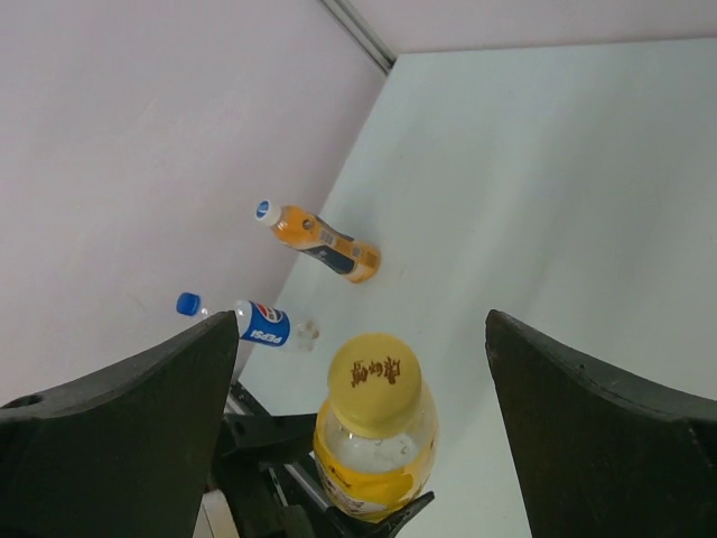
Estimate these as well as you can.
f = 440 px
1. Is the spot at [203, 452] nearer the camera than the spot at [686, 406], or is it the reverse?
The spot at [686, 406].
2. The spot at [323, 356] from the spot at [183, 377], distance (cm)?
Roughly 62.1 centimeters.
3. What is the true 3D distance from the spot at [437, 278] to the spot at [45, 333] (cm)?
Roughly 58.7 centimeters.
